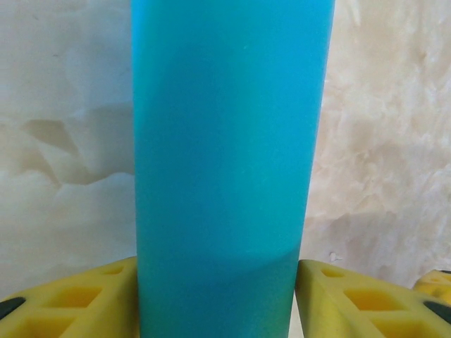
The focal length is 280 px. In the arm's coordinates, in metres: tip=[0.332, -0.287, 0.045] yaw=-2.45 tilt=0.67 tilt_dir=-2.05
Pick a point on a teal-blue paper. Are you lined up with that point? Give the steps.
Teal-blue paper: pixel (229, 72)
Going straight down, the gripper lands at: (223, 272)
Error right in the image ≈ -0.013 m (measured in the arm's xy plane; from this camera angle, the point appears right of the landing spot)
Error up in the image ≈ 0.061 m
Image right, in the arm's axes = (cos(yaw), sin(yaw)) = (cos(-2.45), sin(-2.45)) = (-0.770, -0.638)
Image up, in the arm's axes = (-sin(yaw), cos(yaw)) = (0.638, -0.770)
Move = error right × image right + error up × image up = -0.013 × (-0.770, -0.638) + 0.061 × (0.638, -0.770) = (0.049, -0.039) m
New position = tip + move = (0.332, -0.287) + (0.049, -0.039) = (0.381, -0.326) m
Length of the move = √(0.049² + (-0.039)²) = 0.063 m
Lined up (within 0.02 m)? 0.063 ≥ 0.02, so no
